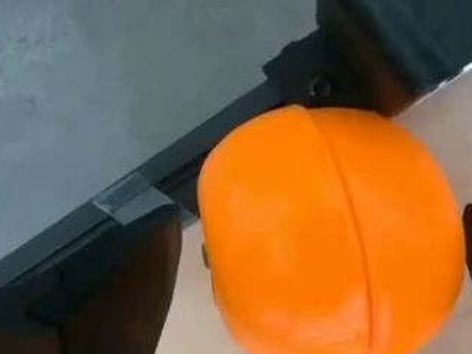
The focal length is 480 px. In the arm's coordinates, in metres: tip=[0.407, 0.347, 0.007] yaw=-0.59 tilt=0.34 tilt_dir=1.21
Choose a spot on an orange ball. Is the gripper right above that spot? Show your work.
Orange ball: pixel (333, 243)
Spot straight below the gripper: (332, 221)
Gap right in the picture ≈ 0.000 m
Gap up in the picture ≈ 0.002 m
Picture right, in the arm's axes = (cos(yaw), sin(yaw)) = (cos(-0.59), sin(-0.59)) = (0.831, -0.556)
Picture up, in the arm's axes = (-sin(yaw), cos(yaw)) = (0.556, 0.831)
Move = gap right × picture right + gap up × picture up = 0.000 × (0.831, -0.556) + 0.002 × (0.556, 0.831) = (0.001, 0.002) m
New position = tip + move = (0.407, 0.347) + (0.001, 0.002) = (0.408, 0.349) m
Length of the move = √(0.001² + 0.002²) = 0.002 m
Lined up (within 0.02 m)? 0.002 < 0.02, so yes
